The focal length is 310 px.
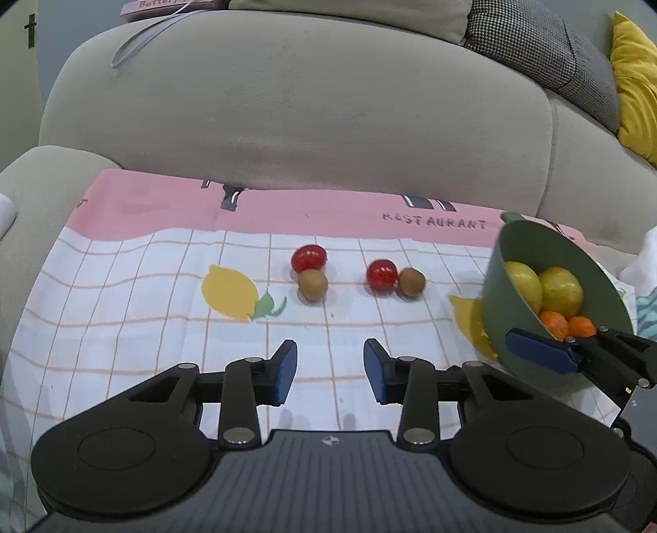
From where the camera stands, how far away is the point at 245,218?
0.338 metres

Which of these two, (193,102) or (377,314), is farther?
(193,102)

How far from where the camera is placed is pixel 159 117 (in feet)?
1.184

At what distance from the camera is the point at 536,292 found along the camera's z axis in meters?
0.244

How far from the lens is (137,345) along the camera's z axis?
0.683 ft

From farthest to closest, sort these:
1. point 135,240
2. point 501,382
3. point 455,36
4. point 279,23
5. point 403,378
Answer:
point 455,36 > point 279,23 > point 135,240 > point 403,378 > point 501,382

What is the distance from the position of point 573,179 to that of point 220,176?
0.679 metres

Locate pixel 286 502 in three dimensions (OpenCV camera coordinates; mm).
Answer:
(-7, 38, 40)

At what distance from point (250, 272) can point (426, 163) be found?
321 millimetres

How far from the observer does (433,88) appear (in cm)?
39.1

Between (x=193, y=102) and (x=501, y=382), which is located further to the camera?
(x=193, y=102)

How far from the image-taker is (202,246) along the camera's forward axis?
0.966 feet

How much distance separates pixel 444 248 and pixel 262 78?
1.108 feet

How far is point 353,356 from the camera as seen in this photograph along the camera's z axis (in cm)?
23.4

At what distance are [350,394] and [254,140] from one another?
35.4 centimetres

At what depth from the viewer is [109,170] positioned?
0.356 m

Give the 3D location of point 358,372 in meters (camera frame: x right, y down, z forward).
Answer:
(0.022, 0.076, 0.225)
